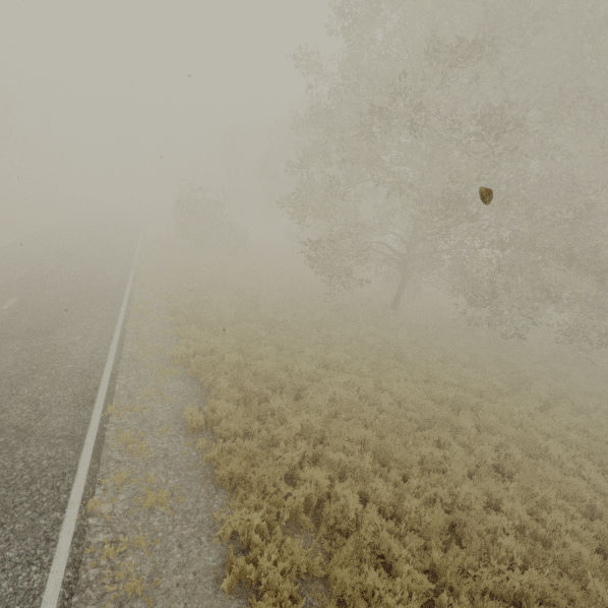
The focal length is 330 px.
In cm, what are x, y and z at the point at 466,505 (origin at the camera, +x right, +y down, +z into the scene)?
(343, 426, 701)

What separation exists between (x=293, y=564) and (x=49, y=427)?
5.58 metres

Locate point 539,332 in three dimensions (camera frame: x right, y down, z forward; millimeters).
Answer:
(14760, 1789, 20548)

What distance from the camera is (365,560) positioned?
5.69 metres

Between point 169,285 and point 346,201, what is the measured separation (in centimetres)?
1080

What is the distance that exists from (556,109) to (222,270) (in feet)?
62.3

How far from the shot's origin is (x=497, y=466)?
28.6 feet

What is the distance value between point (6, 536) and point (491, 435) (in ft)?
35.8

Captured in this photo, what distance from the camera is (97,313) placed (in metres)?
12.4

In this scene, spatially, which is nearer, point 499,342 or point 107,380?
point 107,380

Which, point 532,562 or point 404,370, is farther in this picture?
point 404,370

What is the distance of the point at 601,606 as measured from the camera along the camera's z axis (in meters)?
5.36

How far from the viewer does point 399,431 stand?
8959 mm

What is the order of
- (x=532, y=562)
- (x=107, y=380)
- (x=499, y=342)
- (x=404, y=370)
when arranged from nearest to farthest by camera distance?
(x=532, y=562)
(x=107, y=380)
(x=404, y=370)
(x=499, y=342)

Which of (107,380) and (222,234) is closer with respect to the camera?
(107,380)

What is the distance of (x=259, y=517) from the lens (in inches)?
217

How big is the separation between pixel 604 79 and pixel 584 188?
4.34m

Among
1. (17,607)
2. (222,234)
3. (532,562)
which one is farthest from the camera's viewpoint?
(222,234)

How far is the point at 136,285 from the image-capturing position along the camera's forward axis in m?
16.7

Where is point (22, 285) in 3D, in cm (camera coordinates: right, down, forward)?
(-1187, -81, 1364)

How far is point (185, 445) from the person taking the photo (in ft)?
23.8

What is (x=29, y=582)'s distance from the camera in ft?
14.2
